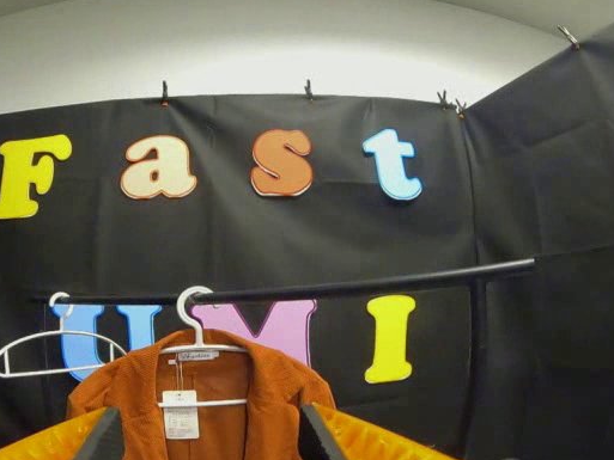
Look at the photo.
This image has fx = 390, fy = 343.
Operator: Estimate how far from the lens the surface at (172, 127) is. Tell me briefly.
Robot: I'd say 43.5 in.
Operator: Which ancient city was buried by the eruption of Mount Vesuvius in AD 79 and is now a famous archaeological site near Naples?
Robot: Pompeii
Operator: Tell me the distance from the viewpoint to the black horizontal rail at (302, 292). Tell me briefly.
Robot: The depth is 17.1 in.
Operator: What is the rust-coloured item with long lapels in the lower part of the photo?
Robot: It is a jacket.
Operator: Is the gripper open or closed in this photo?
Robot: It is open.
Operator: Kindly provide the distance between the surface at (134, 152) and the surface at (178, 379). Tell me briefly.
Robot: It comes to 33.1 in.
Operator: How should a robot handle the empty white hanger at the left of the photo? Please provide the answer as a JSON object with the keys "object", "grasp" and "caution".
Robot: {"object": "empty white hanger", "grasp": "Grip it gently near the base of the hook and lift it until the hook clears the rail.", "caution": "Avoid bending the thin frame or catching it on the neighbouring garment."}
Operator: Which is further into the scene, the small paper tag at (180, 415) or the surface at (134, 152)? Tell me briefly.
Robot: Looks like the surface at (134, 152).
